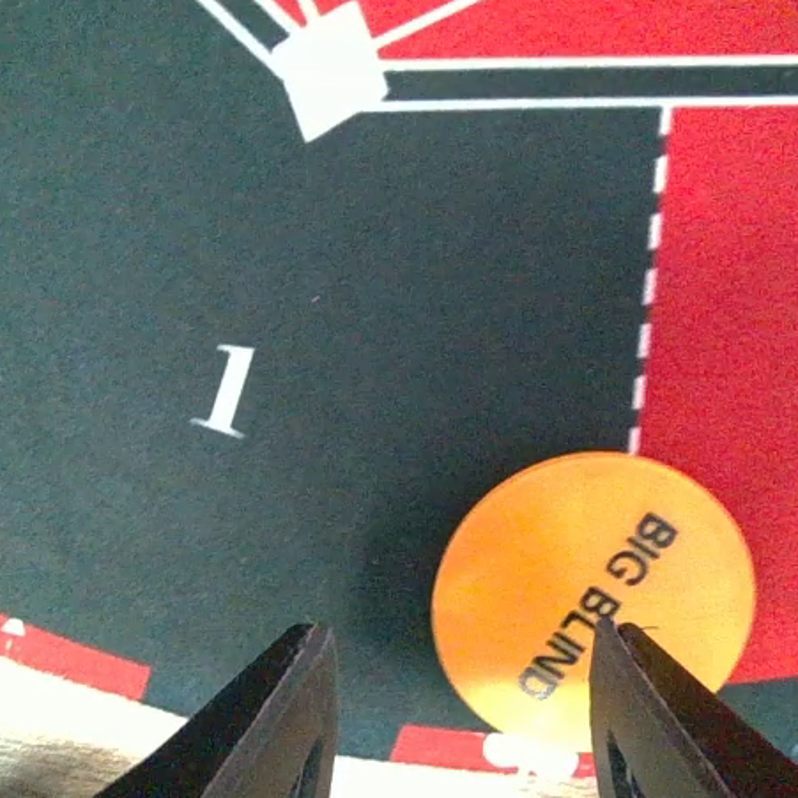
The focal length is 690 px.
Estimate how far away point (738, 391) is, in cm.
10.2
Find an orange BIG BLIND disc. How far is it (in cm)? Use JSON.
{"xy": [593, 535], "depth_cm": 10.1}
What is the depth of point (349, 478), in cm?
10.3
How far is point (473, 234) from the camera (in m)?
0.096
